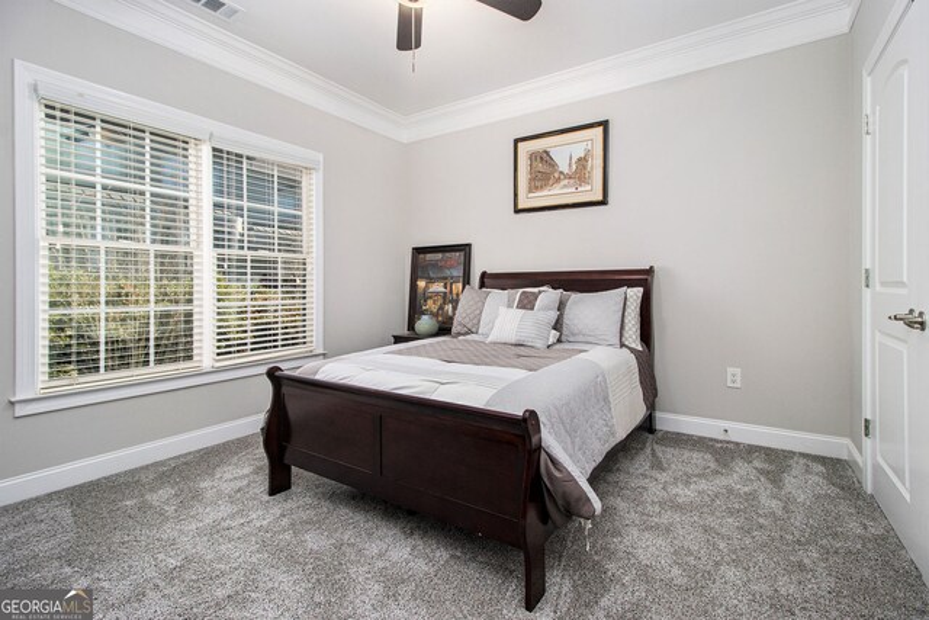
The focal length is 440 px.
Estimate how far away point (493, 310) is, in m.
3.429
